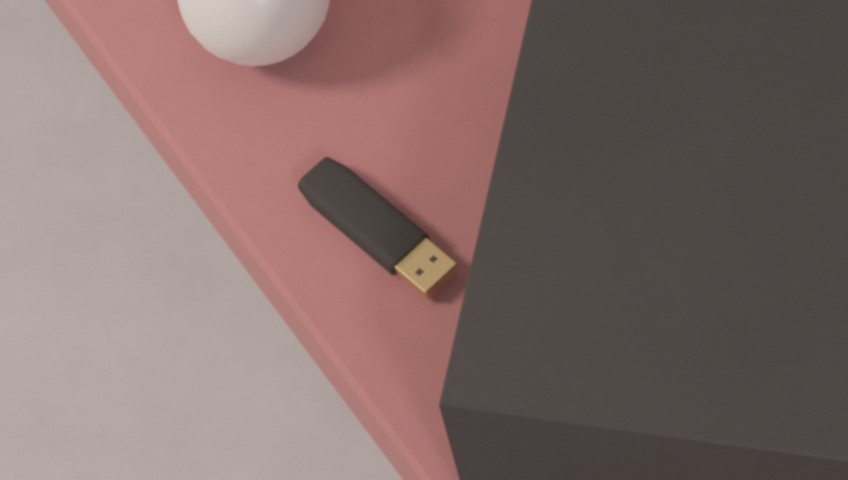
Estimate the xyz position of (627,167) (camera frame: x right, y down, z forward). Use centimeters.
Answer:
(5.1, -1.8, 75.3)

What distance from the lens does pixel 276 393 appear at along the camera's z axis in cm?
152.4

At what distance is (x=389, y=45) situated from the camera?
851mm

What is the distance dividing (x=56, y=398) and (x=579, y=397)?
84.6cm

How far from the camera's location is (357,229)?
0.81 meters

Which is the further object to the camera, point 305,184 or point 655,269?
point 305,184

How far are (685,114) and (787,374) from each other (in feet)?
0.25

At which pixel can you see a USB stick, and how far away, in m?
(376, 226), 0.814 m

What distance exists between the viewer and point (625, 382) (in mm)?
724

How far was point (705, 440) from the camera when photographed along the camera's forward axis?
2.345 ft

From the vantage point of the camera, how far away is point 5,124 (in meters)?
1.62

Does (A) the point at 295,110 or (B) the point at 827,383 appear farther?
(A) the point at 295,110

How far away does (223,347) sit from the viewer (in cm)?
154.0

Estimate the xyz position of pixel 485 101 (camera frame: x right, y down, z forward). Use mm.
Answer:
(17, -39, 838)

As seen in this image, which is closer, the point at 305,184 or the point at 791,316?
the point at 791,316

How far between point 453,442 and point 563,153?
0.08 metres

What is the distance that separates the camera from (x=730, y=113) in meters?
0.76

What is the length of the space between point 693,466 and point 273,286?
0.487 ft
